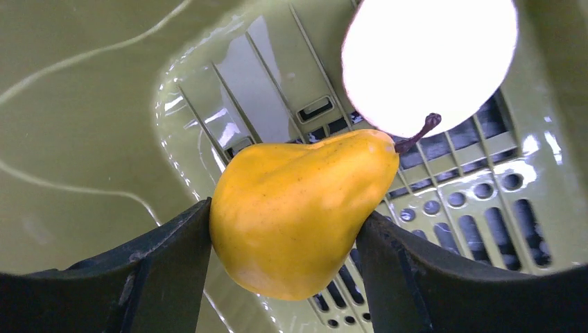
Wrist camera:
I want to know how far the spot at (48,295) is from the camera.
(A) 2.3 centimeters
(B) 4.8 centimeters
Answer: (B) 4.8 centimeters
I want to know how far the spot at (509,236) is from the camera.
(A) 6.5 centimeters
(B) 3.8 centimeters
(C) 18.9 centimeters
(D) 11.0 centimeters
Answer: (C) 18.9 centimeters
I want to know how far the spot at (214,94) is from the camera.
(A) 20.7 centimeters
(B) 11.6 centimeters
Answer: (A) 20.7 centimeters
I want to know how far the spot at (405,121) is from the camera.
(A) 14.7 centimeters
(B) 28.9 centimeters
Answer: (A) 14.7 centimeters
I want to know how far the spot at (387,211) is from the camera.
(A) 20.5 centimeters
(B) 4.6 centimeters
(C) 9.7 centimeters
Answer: (A) 20.5 centimeters
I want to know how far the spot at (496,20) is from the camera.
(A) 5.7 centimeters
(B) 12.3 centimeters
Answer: (B) 12.3 centimeters
